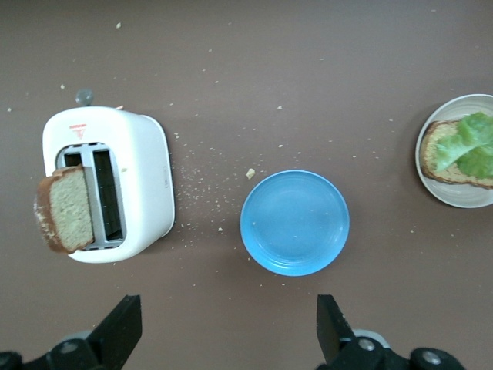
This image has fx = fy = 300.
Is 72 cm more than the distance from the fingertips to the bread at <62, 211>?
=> yes
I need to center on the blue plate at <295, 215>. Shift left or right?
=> I'm going with right.
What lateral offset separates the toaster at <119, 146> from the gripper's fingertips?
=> 16.6 cm to the left.
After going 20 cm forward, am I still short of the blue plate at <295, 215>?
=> yes
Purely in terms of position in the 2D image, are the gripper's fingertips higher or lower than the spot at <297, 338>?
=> In the 2D image, the gripper's fingertips appear higher than the spot at <297, 338>.
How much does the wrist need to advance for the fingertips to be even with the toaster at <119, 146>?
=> Still 24.7 cm.
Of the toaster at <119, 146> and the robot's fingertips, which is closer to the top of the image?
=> The toaster at <119, 146> is closer to the top edge than the robot's fingertips.
